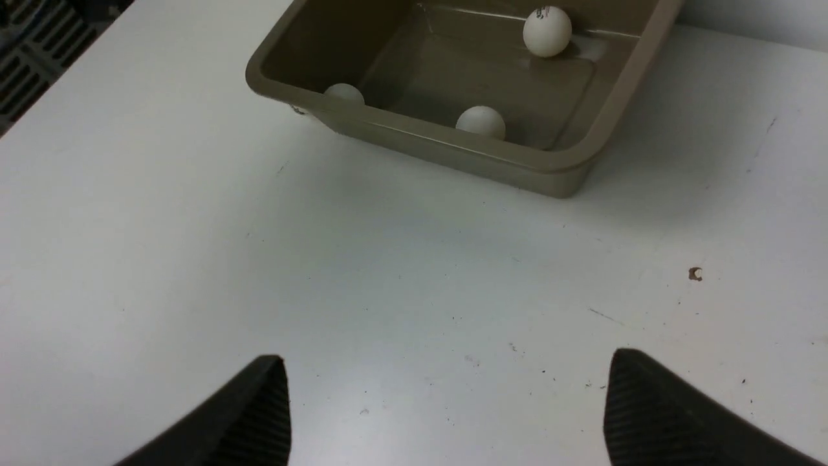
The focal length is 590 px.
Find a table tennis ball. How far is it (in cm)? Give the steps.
Pixel: (547, 28)
Edge pixels: (523, 32), (571, 32)
Size in pixels = 571 - 523 = 48 px
Physical size ≈ 3.9 cm
Distance = focal length × physical size / size in pixels = 590 × 3.9 / 48 = 47.9 cm
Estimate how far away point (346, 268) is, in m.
0.476
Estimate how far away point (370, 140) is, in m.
0.519
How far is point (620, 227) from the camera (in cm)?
42.3
